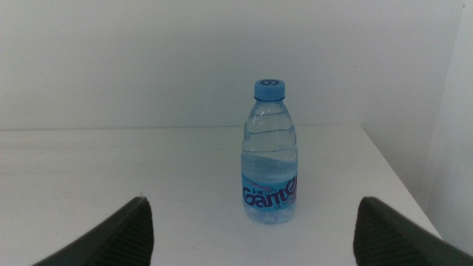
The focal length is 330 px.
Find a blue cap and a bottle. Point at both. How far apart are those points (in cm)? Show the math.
Blue cap: pixel (270, 88), depth ~ 33.5 cm
Bottle: pixel (268, 144), depth ~ 35.2 cm
Difference across the image ~ 5.7 cm
Depth difference = 35.2 - 33.5 = 1.7 cm
Total distance = sqrt(difference across the image**2 + depth difference**2) = sqrt(5.7**2 + 1.7**2) = 5.9 cm
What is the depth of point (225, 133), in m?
0.64
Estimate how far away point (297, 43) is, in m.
0.59
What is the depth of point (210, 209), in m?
0.42
